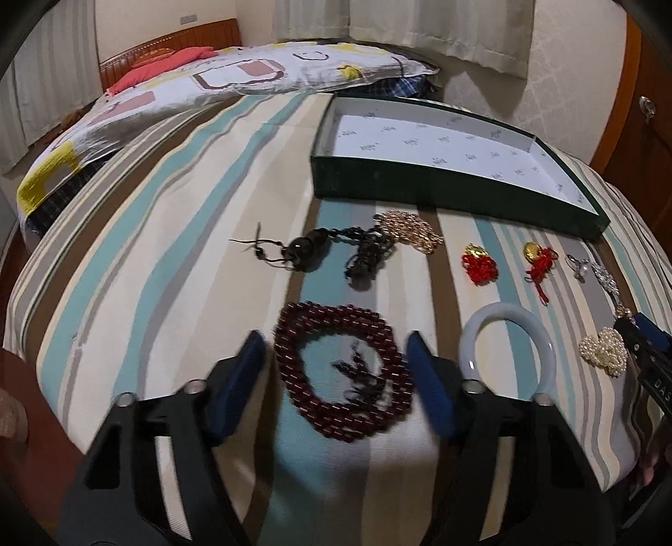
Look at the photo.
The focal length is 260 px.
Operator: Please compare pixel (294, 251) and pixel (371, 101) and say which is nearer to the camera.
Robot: pixel (294, 251)
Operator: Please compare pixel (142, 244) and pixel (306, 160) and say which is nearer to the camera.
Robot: pixel (142, 244)
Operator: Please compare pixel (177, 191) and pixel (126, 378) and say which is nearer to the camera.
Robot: pixel (126, 378)
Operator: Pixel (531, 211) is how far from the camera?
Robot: ~17.7 centimetres
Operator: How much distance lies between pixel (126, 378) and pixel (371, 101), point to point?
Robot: ~38.9 centimetres
